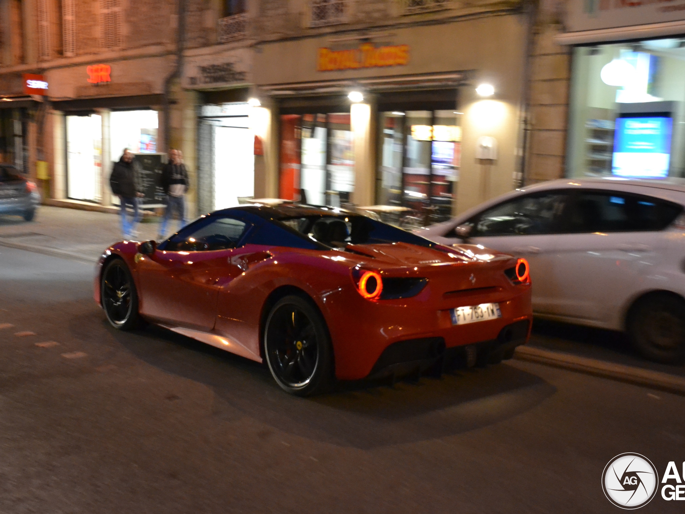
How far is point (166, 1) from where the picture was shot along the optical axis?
18635 mm

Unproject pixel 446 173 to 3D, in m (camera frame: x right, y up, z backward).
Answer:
(1.93, 1.55, -13.24)

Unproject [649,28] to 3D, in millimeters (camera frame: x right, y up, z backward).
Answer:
(4260, 3175, -9878)

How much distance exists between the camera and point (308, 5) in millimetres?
15144

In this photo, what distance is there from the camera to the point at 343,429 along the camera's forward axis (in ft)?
14.2

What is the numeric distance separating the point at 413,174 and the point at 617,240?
801cm

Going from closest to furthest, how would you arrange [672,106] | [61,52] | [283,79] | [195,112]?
1. [672,106]
2. [283,79]
3. [195,112]
4. [61,52]

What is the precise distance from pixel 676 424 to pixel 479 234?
122 inches

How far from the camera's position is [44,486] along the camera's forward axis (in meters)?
3.52

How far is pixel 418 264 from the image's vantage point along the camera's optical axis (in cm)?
470

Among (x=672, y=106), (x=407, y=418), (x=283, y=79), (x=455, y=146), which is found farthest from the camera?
(x=283, y=79)

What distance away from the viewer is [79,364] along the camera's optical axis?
5.68 metres

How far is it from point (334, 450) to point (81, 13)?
21292 millimetres

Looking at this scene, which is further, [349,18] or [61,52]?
[61,52]

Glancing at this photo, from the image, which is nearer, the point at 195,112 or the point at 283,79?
the point at 283,79

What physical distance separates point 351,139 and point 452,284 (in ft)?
34.7

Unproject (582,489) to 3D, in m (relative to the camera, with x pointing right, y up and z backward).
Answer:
(1.19, -1.15, -3.54)

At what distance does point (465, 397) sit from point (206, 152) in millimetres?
15112

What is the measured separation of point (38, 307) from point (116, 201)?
46.6 feet

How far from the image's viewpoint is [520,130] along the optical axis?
11.6 meters

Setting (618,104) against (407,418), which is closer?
(407,418)

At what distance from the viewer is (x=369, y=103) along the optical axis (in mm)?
14328

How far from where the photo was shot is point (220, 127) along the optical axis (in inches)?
745
